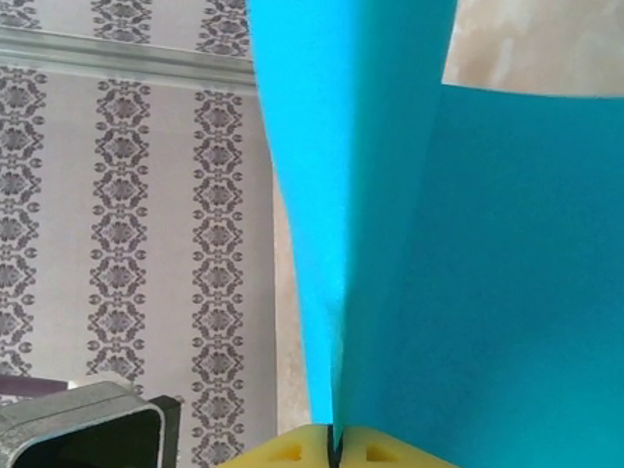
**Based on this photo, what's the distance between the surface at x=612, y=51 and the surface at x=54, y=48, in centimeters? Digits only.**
72.7

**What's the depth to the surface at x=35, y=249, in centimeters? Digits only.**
72.1

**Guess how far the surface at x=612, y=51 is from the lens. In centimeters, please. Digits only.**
22.5

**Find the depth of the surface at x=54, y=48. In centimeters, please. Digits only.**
75.3

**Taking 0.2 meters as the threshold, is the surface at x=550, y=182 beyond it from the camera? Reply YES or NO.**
NO

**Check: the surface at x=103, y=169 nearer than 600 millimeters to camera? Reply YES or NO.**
NO

